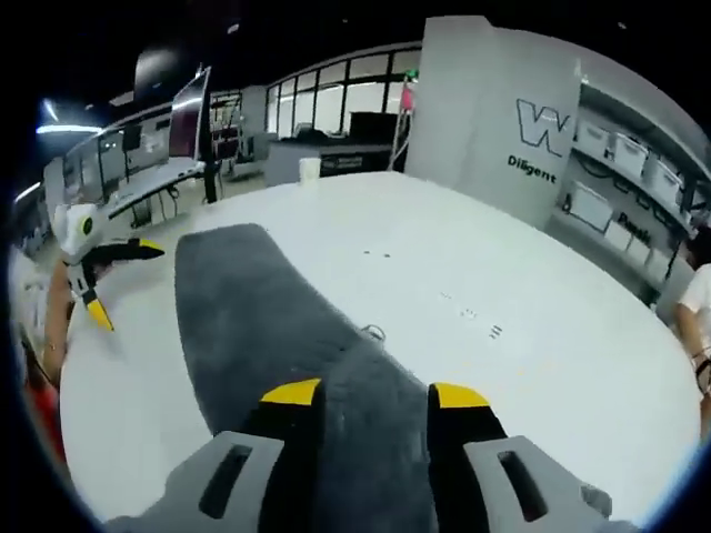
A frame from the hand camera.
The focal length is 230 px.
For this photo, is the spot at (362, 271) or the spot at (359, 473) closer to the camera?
The spot at (359, 473)

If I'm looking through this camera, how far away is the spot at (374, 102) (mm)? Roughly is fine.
Approximately 3103mm

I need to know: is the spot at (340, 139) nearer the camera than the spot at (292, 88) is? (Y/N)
Y

